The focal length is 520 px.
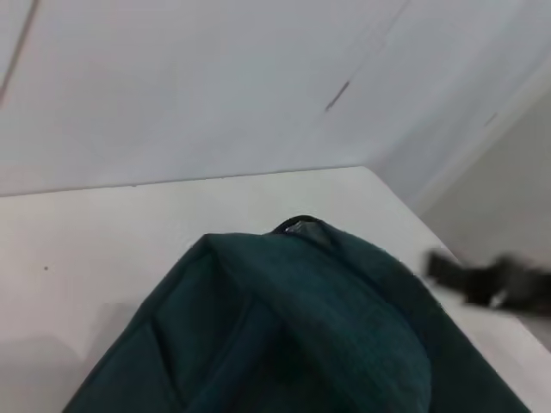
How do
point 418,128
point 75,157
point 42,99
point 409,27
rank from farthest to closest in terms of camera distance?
1. point 418,128
2. point 409,27
3. point 75,157
4. point 42,99

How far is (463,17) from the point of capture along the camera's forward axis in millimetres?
653

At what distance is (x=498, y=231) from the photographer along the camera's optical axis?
1560mm

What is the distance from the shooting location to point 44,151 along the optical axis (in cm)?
37.4

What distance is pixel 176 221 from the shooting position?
484 mm

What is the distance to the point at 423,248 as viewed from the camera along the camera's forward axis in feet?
2.558

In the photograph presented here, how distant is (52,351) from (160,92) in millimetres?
200

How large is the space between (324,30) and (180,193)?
0.205 meters

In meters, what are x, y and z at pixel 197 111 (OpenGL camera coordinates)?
(-0.063, 0.084, -0.453)

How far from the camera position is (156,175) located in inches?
19.33

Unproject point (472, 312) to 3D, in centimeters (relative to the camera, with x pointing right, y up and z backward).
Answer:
(27.6, -14.2, -72.1)

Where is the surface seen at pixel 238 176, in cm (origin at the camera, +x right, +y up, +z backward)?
(-3.7, 3.7, -60.5)

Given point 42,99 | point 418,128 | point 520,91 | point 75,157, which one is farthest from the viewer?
point 520,91

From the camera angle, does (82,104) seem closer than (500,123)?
Yes

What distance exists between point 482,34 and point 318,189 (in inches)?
12.57

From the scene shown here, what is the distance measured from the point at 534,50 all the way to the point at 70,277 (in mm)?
947

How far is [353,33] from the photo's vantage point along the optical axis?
51.5cm

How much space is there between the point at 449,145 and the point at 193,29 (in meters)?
0.913

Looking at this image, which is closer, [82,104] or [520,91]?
[82,104]

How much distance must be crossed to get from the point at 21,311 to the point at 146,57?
18.6 cm

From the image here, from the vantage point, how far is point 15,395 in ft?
0.959

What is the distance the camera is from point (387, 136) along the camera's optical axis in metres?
0.835

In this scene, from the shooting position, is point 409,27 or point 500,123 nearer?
point 409,27
